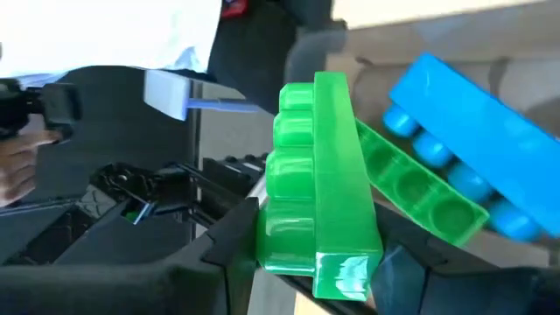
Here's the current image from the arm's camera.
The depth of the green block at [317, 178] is 9.9 centimetres.
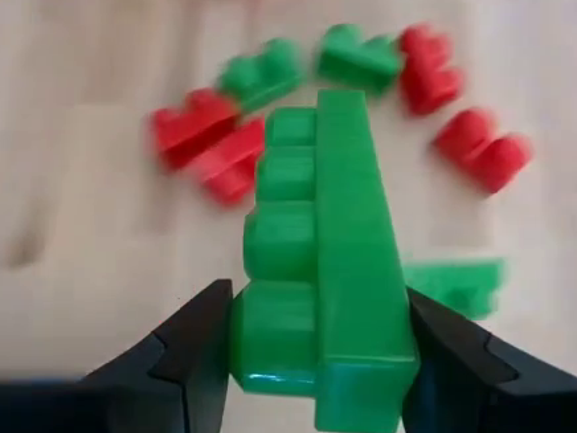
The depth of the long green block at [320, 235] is 10.3 centimetres.
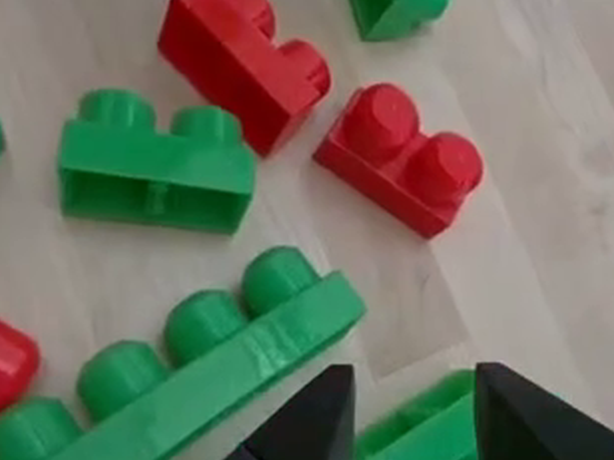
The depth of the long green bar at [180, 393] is 20.0 centimetres.
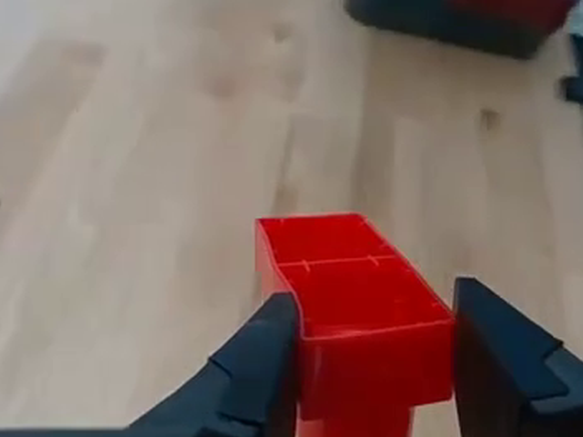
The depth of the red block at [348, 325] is 10.4 centimetres.
